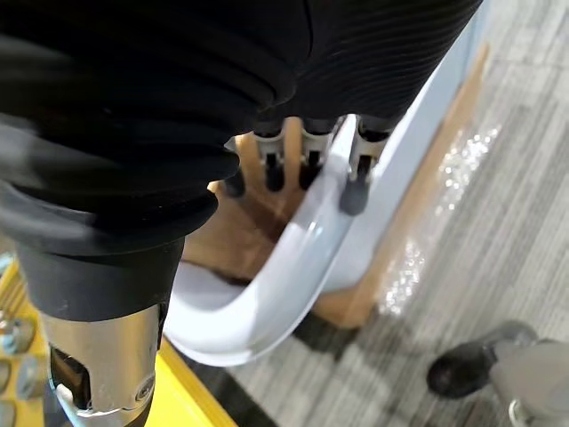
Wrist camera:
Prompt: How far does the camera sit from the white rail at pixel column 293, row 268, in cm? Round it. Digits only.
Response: 14

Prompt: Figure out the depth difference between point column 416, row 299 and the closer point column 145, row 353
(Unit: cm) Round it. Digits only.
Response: 43

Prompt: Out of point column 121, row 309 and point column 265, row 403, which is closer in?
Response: point column 121, row 309

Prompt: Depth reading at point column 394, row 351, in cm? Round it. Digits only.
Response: 50

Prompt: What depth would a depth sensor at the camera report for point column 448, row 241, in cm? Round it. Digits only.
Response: 50

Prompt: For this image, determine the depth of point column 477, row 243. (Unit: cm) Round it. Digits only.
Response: 48

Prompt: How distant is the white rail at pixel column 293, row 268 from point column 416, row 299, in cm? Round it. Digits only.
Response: 45

